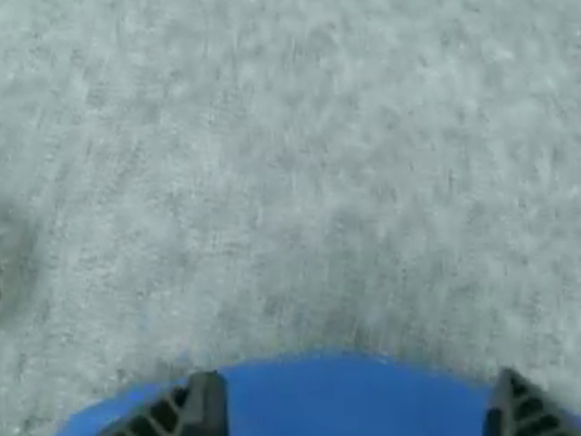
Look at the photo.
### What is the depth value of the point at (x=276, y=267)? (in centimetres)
Estimated at 26.8 centimetres.

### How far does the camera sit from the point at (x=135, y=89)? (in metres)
Looks like 0.302 metres.

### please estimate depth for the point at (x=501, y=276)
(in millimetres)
The point at (x=501, y=276) sits about 275 millimetres away.

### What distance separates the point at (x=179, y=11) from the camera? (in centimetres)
It's about 32.5 centimetres away.

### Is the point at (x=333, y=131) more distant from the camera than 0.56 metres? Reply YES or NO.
NO

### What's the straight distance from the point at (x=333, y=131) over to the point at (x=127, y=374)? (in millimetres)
It's about 115 millimetres.

